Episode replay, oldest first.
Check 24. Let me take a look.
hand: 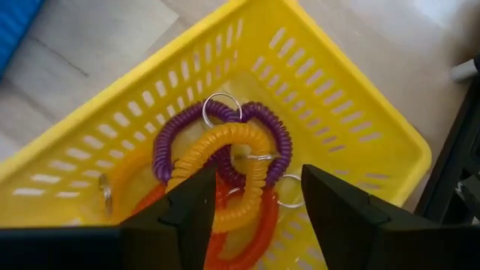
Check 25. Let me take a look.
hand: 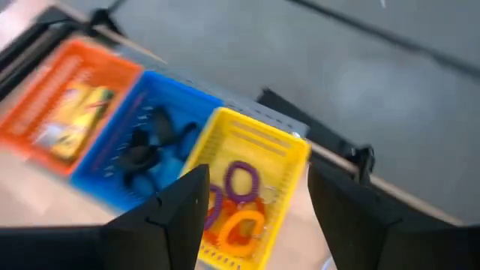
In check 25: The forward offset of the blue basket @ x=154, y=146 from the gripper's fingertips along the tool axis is 19.7cm.
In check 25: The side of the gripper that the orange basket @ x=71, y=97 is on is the left.
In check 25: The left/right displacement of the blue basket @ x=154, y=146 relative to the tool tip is 12.2cm to the left.
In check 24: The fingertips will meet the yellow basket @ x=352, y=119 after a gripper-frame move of 4.9cm to the right, 1.9cm up and 2.5cm forward.
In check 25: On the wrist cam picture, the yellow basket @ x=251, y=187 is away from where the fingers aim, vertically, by 11.3cm down.
